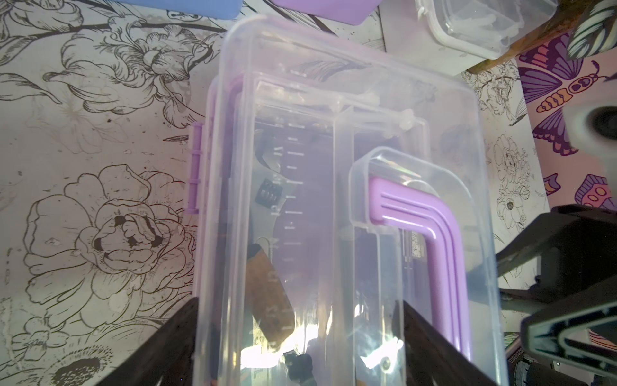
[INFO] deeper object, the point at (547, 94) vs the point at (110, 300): the point at (547, 94)
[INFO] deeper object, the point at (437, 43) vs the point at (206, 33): the point at (437, 43)
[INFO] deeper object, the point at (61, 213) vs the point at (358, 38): the point at (358, 38)
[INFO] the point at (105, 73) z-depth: 16.6 cm
